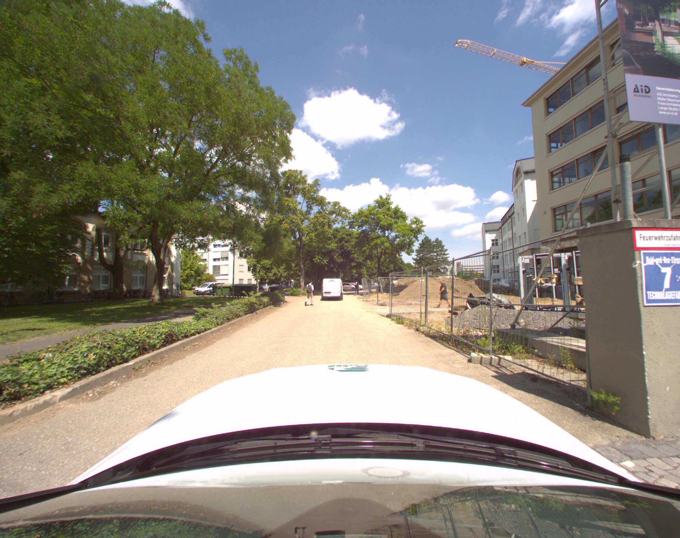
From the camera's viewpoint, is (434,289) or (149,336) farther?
(434,289)

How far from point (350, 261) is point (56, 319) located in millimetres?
35327

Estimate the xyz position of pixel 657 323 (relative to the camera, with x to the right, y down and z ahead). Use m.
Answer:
(2.96, 0.53, 2.41)

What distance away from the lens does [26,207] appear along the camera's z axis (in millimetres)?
8305

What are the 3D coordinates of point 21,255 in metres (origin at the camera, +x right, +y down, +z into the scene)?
(-12.01, -0.42, 9.44)

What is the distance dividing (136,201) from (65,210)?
186 centimetres

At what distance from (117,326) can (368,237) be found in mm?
26007

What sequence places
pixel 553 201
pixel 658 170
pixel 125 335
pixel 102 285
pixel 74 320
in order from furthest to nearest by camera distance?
pixel 553 201 → pixel 102 285 → pixel 74 320 → pixel 125 335 → pixel 658 170

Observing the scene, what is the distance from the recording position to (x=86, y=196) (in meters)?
7.09

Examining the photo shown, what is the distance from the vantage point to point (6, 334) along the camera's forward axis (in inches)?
267

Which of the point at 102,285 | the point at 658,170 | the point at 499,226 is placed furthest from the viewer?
the point at 499,226

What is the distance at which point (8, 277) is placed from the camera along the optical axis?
9372 mm

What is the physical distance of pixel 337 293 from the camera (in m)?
22.5

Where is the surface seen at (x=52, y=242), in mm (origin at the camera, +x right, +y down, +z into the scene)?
(-12502, -1046, 10890)

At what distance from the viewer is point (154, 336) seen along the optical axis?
5.14 metres

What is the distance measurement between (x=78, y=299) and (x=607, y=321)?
3096 centimetres

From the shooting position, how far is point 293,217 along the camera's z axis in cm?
2576

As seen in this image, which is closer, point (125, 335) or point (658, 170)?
point (658, 170)

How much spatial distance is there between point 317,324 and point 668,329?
8302 millimetres

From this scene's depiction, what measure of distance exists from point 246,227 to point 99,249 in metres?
20.5

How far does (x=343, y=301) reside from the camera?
70.5 feet

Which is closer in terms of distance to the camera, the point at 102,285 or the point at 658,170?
the point at 658,170

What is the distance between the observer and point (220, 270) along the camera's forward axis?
56.1m
